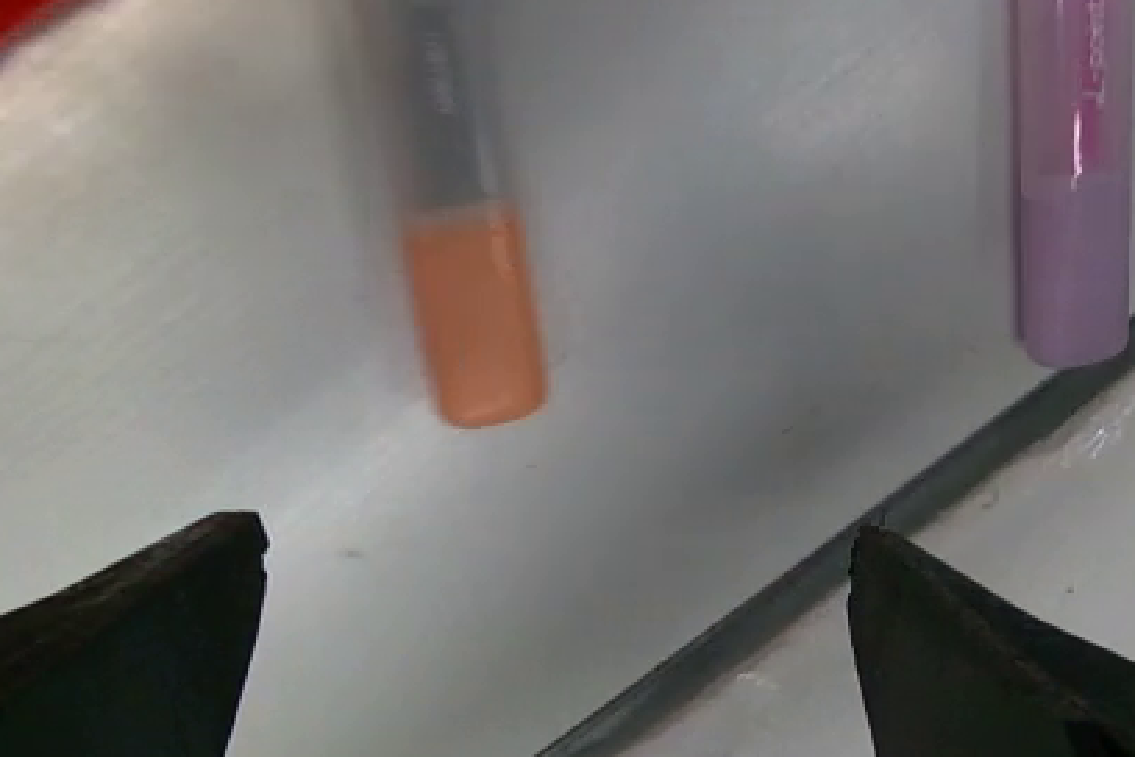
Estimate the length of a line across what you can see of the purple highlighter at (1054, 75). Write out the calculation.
True size ~ 2.3 cm
Opposite edges: (1013, 75), (1130, 75)
Size in the image = 1130 - 1013 = 117 px
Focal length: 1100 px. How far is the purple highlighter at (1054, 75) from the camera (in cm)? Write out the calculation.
Distance = focal length * true size / size in the image = 1100 * 2.3 / 117 = 21.6 cm
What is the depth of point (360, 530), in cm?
24.2
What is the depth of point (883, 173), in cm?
23.5
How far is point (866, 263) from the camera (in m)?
0.24
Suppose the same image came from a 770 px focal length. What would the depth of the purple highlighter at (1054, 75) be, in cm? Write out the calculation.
Distance = focal length * true size / size in the image = 770 * 2.3 / 117 = 15.1 cm
